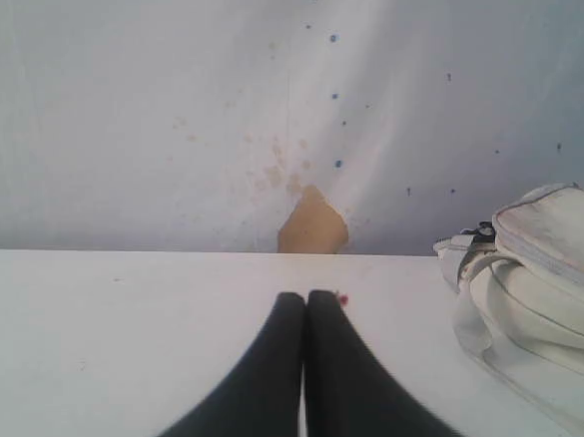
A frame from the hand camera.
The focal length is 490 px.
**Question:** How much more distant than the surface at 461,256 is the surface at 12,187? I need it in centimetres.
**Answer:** Around 12.7 cm, I think.

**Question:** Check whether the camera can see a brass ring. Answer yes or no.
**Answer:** no

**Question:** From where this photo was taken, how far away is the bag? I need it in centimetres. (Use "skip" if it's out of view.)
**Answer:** 49.8 cm or so.

